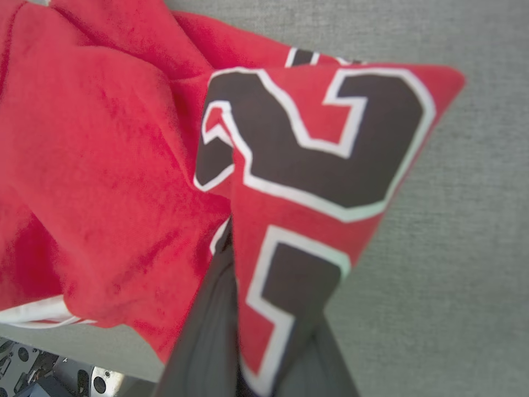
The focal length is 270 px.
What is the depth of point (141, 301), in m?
0.137
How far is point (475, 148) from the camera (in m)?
0.113
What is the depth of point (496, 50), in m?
0.109
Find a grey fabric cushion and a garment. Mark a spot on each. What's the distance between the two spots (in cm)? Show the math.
Grey fabric cushion: at (467, 312), depth ≈ 12.0 cm
Garment: at (107, 133), depth ≈ 13.0 cm
Gap in the image plane ≈ 18.8 cm
Depth gap = 13.0 - 12.0 = 1.0 cm
Distance = √(gap in the image plane² + depth gap²) = √(18.8² + 1.0²) = 18.8 cm
